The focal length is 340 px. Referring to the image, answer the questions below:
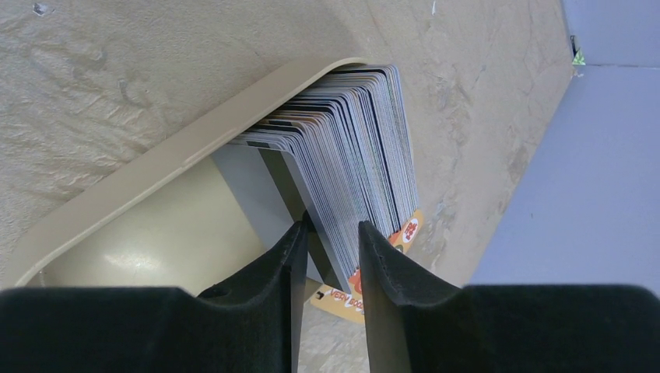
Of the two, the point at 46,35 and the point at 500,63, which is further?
the point at 500,63

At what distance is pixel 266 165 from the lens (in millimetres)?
144

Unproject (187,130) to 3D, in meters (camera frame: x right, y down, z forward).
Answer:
(-0.065, -0.027, 0.146)

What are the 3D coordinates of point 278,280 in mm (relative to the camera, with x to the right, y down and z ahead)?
(-14, 21, 82)

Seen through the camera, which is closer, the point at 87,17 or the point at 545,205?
the point at 87,17

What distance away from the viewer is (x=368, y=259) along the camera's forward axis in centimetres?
10.1

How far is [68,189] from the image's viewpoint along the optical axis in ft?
0.43

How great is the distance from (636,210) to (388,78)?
38.7 cm

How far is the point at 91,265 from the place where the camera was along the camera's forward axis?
14.6 cm

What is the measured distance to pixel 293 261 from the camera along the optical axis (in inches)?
3.83

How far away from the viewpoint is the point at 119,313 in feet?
0.11

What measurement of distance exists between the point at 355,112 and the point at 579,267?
0.38 meters

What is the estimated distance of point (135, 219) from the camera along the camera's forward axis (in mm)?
152

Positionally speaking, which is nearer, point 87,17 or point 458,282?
point 87,17

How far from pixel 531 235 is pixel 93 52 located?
0.47 meters

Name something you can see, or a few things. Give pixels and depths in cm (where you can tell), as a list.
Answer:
- tan oval dish (156, 171): 12.3 cm
- orange printed card (342, 299)

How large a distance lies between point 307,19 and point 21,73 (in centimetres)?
12.1

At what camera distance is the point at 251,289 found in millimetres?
74
